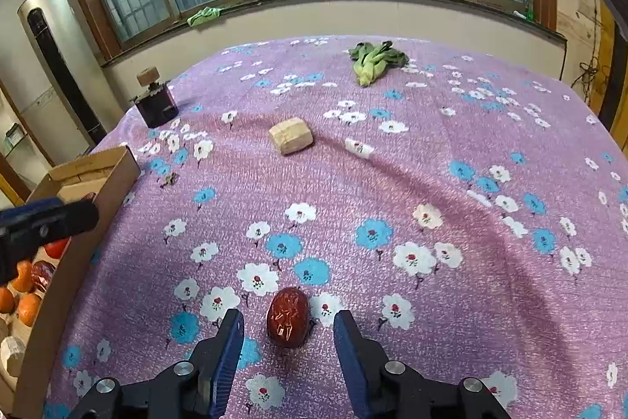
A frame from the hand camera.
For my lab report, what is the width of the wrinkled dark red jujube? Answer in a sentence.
In reality, the wrinkled dark red jujube is 2.1cm wide.

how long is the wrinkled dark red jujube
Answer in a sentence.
Measured along its longest side, the wrinkled dark red jujube is about 3.1cm.

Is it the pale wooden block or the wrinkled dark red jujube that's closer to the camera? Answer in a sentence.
Checking the pale wooden block against the wrinkled dark red jujube, the one with less depth is the wrinkled dark red jujube.

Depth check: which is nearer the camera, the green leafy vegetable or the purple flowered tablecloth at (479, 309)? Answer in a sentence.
For the green leafy vegetable versus the purple flowered tablecloth, closer to the camera is the purple flowered tablecloth.

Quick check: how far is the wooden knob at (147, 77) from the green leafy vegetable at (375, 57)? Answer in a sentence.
Going straight from the wooden knob to the green leafy vegetable covers 32.7cm.

